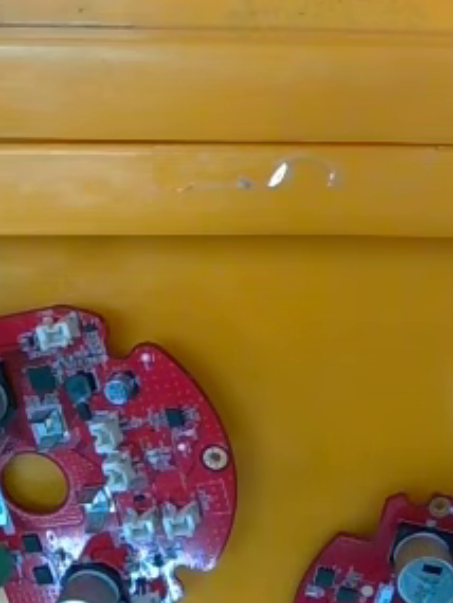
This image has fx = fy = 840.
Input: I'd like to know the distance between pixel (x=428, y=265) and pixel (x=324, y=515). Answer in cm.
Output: Best guess: 7.6 centimeters.
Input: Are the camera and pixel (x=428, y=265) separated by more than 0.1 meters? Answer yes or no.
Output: yes
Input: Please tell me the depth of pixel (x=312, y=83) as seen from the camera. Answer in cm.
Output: It's about 14.0 centimeters away.
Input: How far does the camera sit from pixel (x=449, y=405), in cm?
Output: The camera is 22.5 centimeters from pixel (x=449, y=405).
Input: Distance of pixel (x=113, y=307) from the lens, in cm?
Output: Somewhere near 21.6 centimeters.
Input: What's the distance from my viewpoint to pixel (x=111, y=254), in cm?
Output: Pixel (x=111, y=254) sits about 21.2 centimeters away.
